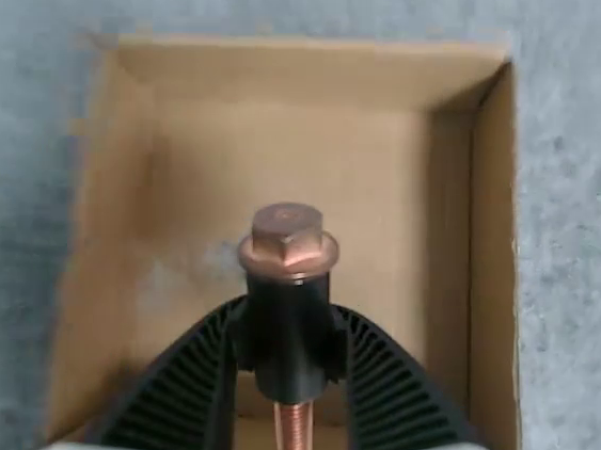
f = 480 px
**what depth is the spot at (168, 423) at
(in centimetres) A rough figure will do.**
The camera is separated from the spot at (168, 423) by 8 centimeters.

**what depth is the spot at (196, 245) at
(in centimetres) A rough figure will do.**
The camera is separated from the spot at (196, 245) by 22 centimeters.

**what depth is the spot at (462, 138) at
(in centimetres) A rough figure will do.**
The camera is separated from the spot at (462, 138) by 22 centimeters.

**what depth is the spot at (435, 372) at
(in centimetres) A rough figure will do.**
The camera is separated from the spot at (435, 372) by 20 centimeters.

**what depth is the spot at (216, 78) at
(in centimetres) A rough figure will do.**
The camera is separated from the spot at (216, 78) by 21 centimeters.

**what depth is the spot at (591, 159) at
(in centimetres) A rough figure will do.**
The camera is separated from the spot at (591, 159) by 21 centimeters.

